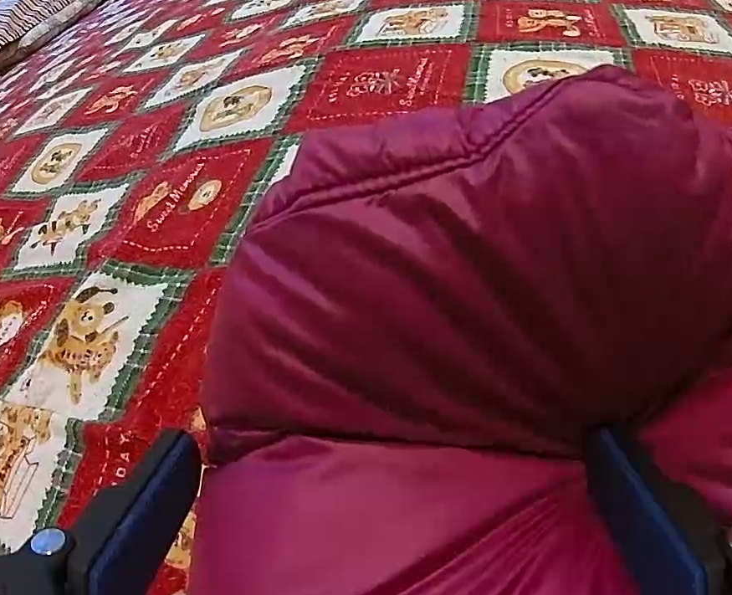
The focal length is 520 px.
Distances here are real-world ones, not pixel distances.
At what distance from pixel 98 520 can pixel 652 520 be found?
0.305 ft

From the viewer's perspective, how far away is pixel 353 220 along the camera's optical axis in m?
0.086

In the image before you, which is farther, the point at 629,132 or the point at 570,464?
the point at 570,464

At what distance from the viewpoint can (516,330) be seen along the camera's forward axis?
0.282 ft

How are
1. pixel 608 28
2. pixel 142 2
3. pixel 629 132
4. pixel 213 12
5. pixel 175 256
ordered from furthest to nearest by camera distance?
pixel 142 2, pixel 213 12, pixel 608 28, pixel 175 256, pixel 629 132

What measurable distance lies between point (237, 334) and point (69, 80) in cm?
64.3

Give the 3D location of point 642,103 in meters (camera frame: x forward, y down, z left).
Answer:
(0.075, -0.034, -0.048)

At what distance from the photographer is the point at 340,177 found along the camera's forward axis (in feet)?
0.292

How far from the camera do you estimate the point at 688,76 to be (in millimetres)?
231

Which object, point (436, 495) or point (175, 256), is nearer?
point (436, 495)

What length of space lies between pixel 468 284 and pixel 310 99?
242 millimetres

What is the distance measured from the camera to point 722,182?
0.244 ft

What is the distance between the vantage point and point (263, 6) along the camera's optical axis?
1.649 ft

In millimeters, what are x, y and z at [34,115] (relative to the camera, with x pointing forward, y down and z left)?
(468, -202, 377)

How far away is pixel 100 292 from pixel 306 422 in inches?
6.82

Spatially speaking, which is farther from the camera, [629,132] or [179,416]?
[179,416]

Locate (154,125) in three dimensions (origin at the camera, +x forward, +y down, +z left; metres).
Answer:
(0.348, -0.127, 0.160)

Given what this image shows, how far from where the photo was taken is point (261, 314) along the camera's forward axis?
9.4cm

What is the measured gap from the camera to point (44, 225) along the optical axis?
0.302 metres

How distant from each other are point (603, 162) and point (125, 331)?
192 mm

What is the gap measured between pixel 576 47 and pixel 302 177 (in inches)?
10.26

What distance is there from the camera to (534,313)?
8.4 centimetres

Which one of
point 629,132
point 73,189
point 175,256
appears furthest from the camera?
point 73,189
